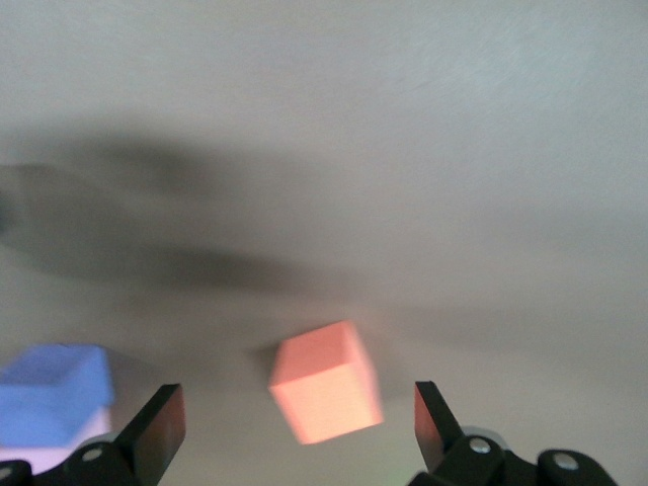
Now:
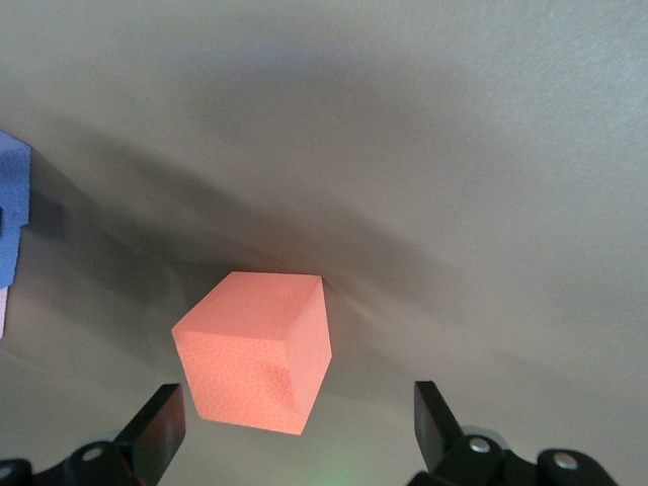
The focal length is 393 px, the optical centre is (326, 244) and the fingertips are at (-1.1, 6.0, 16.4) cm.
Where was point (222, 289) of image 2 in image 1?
[285, 352]
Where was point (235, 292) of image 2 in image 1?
[296, 349]
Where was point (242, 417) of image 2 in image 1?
[340, 428]
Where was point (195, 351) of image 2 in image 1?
[291, 395]
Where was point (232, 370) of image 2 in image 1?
[321, 397]
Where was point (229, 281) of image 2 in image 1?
[287, 346]
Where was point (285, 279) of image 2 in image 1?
[325, 330]
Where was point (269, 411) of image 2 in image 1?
[357, 415]
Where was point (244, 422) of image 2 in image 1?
[342, 431]
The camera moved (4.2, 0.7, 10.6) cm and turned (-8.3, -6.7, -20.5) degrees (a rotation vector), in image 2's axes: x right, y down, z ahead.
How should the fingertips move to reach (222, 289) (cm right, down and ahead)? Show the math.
Match in image 1: (285, 352)
Lens distortion: small
With the camera's turn undone = (285, 352) rotated by (8.3, 6.7, 20.5) degrees = (307, 281)
Shift in x = 307 - 222 = 85 px
Pixels from centre = 307 - 326 = -19 px
Depth = (focal length * move right - pixels from centre * move ahead) / shift = (393 * 4.2 - (-19) * 10.6) / 85 = (1650.6 - (-201.4)) / 85 = 1852 / 85 = 21.8 cm
Right of the camera = (x - centre x) * depth / focal length = (222 - 326) * 21.8 / 393 = -5.8 cm
Down from the camera = (y - centre y) * depth / focal length = (289 - 244) * 21.8 / 393 = 2.5 cm
Offset = (right, down, depth) - fingertips = (-5.8, 2.5, 21.8) - (-1.1, 6.0, 16.4) = (-4.7, -3.5, 5.4) cm
Would closing now pinch that exact spot? no
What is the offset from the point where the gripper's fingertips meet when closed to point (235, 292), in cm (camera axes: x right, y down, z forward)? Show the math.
Match in image 1: (296, 349)
Lens distortion: small
With the camera's turn undone = (296, 349) rotated by (8.3, 6.7, 20.5) degrees = (317, 282)
Shift in x = 317 - 235 = 82 px
Pixels from centre = 317 - 326 = -9 px
Depth = (focal length * move right - pixels from centre * move ahead) / shift = (393 * 4.2 - (-9) * 10.6) / 82 = (1650.6 - (-95.4)) / 82 = 1746 / 82 = 21.3 cm
Right of the camera = (x - centre x) * depth / focal length = (235 - 326) * 21.3 / 393 = -4.9 cm
Down from the camera = (y - centre y) * depth / focal length = (292 - 244) * 21.3 / 393 = 2.6 cm
Offset = (right, down, depth) - fingertips = (-4.9, 2.6, 21.3) - (-1.1, 6.0, 16.4) = (-3.8, -3.4, 4.9) cm
Would closing now pinch that exact spot? no
